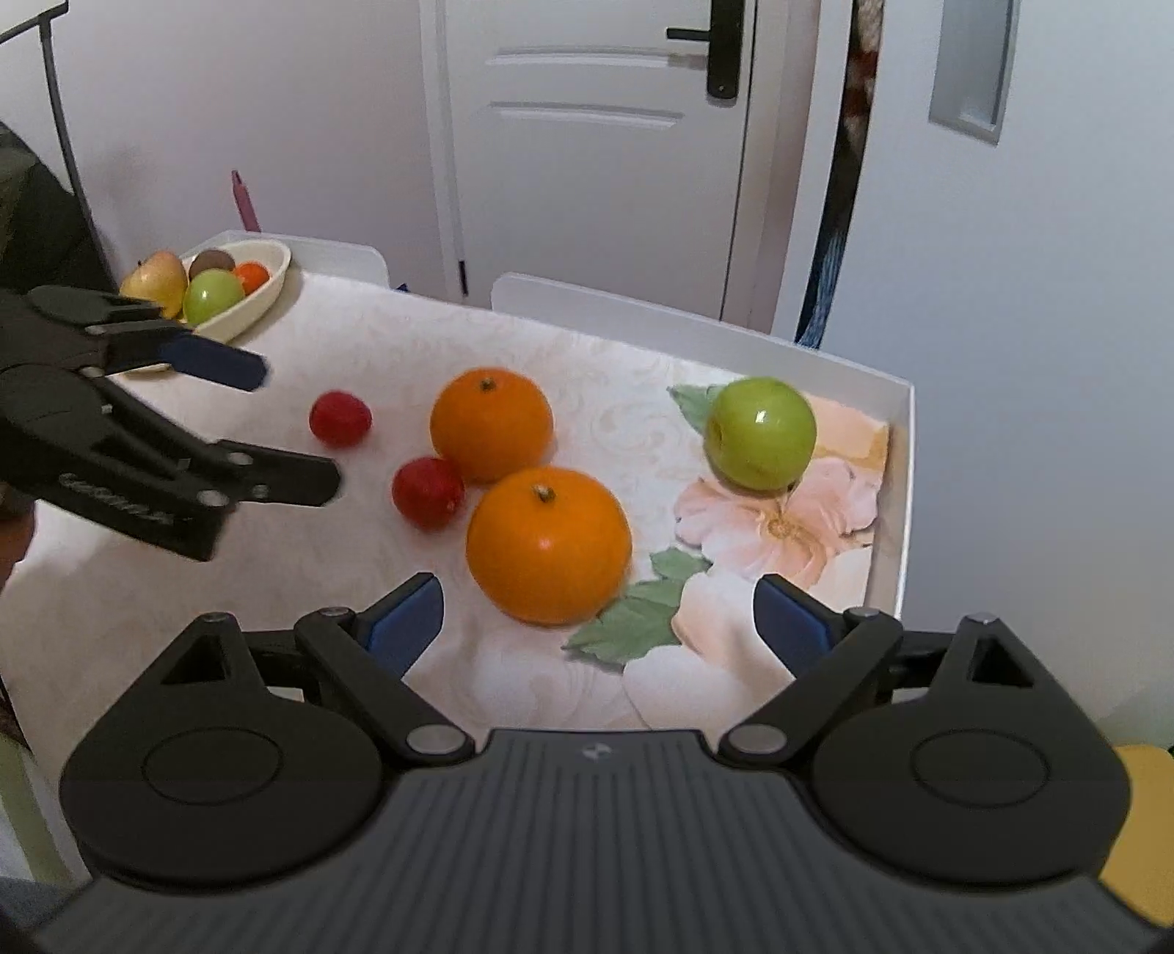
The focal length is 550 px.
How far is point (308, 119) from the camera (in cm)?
90.6
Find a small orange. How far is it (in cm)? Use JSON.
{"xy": [548, 544], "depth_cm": 18.2}
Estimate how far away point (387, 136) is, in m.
1.126
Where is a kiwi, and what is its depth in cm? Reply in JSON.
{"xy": [213, 256], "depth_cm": 41.0}
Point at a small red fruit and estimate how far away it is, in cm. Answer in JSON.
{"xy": [425, 488], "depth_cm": 22.8}
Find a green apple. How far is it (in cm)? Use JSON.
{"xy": [760, 428], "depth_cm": 23.2}
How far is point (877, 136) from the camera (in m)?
0.249
